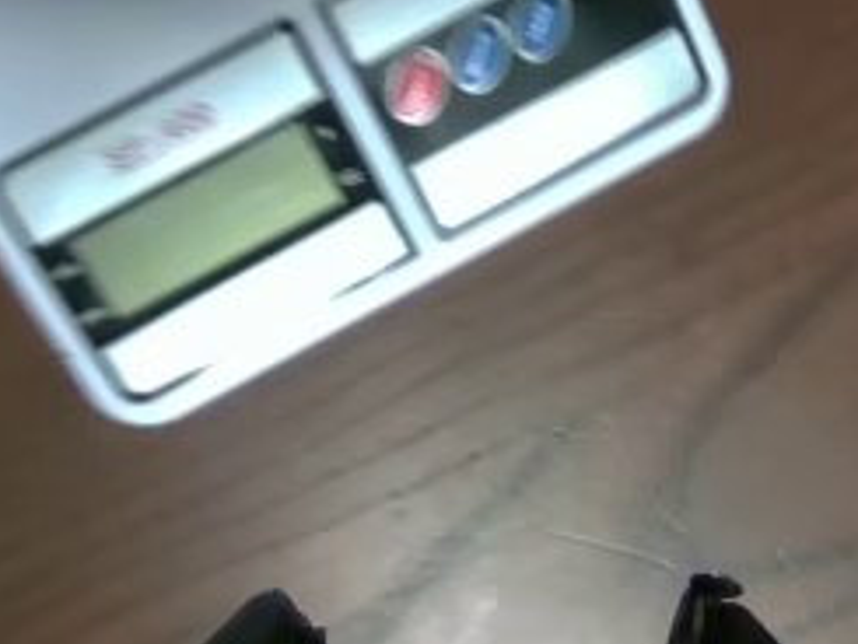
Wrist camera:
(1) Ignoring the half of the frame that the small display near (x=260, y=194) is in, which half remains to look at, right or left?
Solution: Right.
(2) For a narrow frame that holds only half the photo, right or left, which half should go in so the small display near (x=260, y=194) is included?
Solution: Left.
